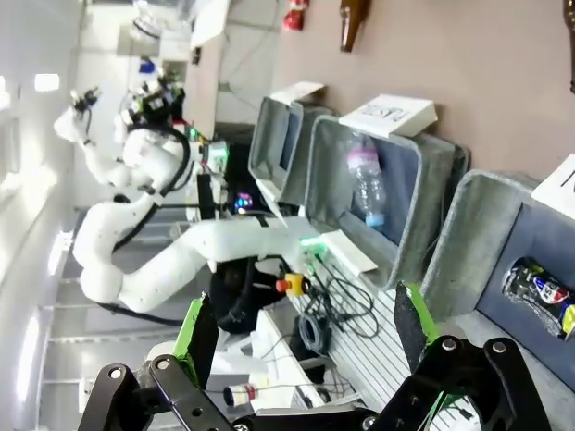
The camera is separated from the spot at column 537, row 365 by 258 mm.
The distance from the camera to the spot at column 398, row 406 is 69 mm.
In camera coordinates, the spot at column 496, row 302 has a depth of 326 mm.
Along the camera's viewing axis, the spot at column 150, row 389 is 86 mm out.
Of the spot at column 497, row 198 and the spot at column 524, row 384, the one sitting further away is the spot at column 497, row 198.
